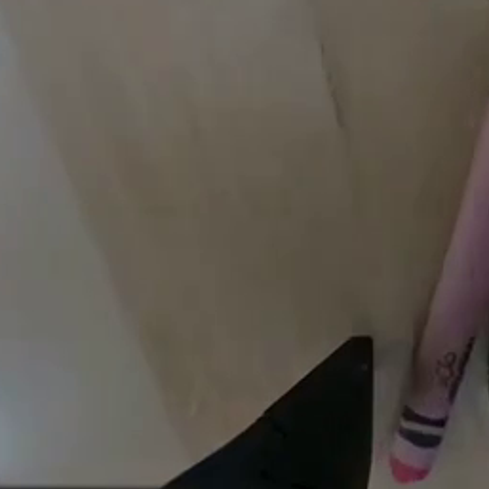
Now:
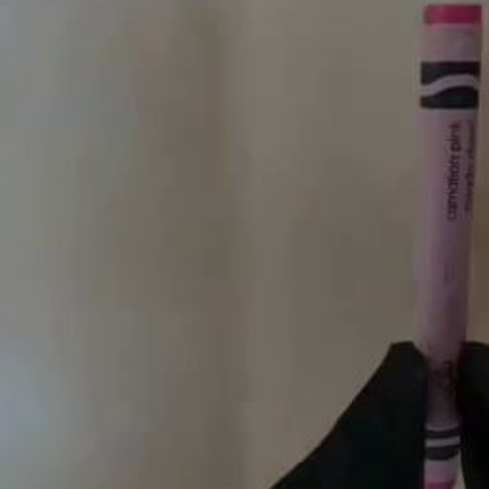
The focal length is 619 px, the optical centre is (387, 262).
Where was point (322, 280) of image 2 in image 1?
[13, 283]
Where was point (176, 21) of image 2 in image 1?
out of view
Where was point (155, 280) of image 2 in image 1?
out of view
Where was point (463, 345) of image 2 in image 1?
on the gripper
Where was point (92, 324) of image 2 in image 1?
out of view
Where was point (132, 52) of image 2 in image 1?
out of view
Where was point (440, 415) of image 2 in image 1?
on the gripper
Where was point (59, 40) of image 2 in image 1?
out of view
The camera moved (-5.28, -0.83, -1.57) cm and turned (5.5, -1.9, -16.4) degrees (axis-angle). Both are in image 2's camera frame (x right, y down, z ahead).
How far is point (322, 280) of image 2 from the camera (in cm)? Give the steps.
Same point in image 1: (13, 283)
Lens distortion: small
Corrected for the turn = (13, 283) rotated by (-5.5, 1.9, 16.4) degrees = (41, 239)
Disparity in x = 41 − 322 = -281 px
Pixels from centre = 41 − 387 = -346 px
Depth = (focal length × move right − pixels from centre × move ahead) / disparity = (619 × (-5.28) − (-346) × (-1.57)) / (-281) = (-3268.32 − 543.22) / (-281) = -3811.54 / (-281) = 13.6 cm
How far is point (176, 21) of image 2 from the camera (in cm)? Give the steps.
Same point in image 1: out of view, so can't triangulate
Depth by eye ≈ 12.6 cm
